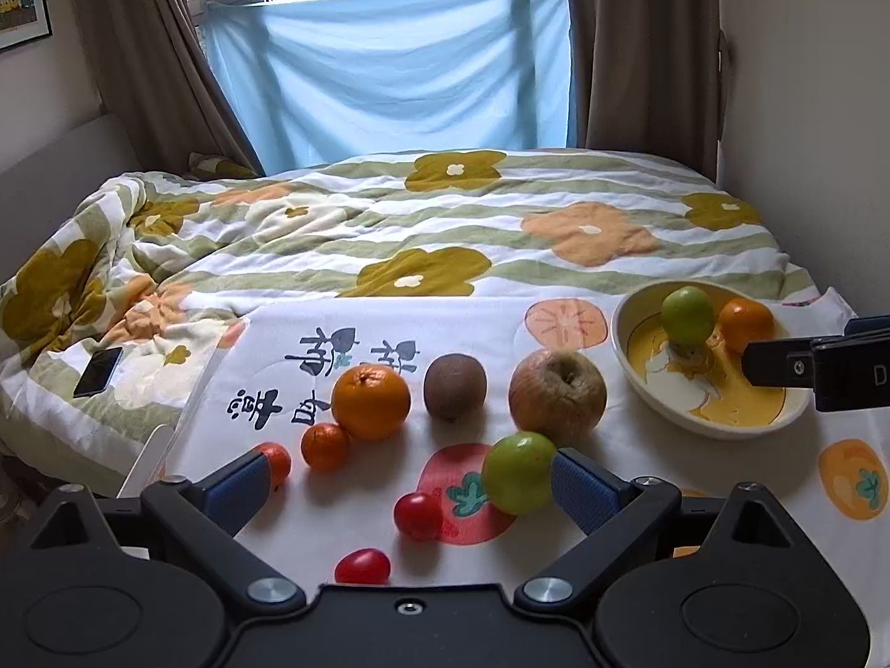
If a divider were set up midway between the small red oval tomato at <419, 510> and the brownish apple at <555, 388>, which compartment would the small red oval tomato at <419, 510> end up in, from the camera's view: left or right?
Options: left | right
left
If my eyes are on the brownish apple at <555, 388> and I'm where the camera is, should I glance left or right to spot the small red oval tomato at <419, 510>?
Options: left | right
left
